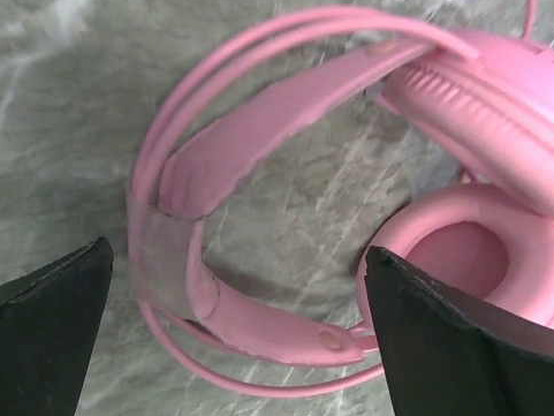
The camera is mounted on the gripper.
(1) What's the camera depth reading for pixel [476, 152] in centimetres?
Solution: Estimated at 17.8 centimeters.
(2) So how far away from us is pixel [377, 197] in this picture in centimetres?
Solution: I'd estimate 26.9 centimeters.
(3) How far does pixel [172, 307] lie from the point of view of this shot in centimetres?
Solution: I'd say 17.0 centimeters.
